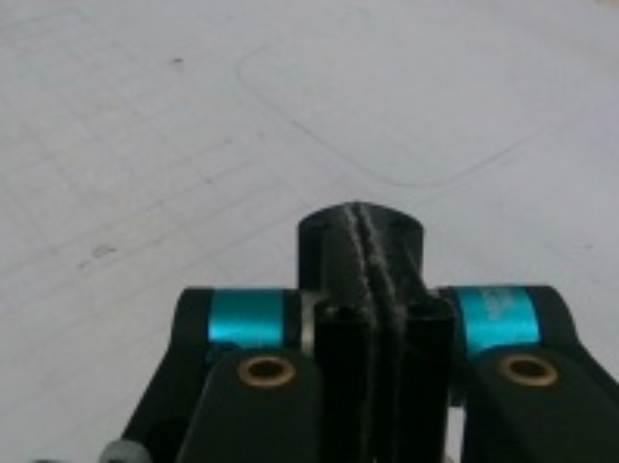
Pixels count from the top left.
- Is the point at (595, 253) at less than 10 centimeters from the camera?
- no
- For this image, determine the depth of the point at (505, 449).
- It's about 6.3 centimeters away.
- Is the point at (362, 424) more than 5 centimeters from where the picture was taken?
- yes
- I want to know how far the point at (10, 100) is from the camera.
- About 33.1 centimeters.
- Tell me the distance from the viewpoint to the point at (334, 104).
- 32.7 centimeters from the camera.
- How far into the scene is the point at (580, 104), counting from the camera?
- Roughly 32.6 centimeters.
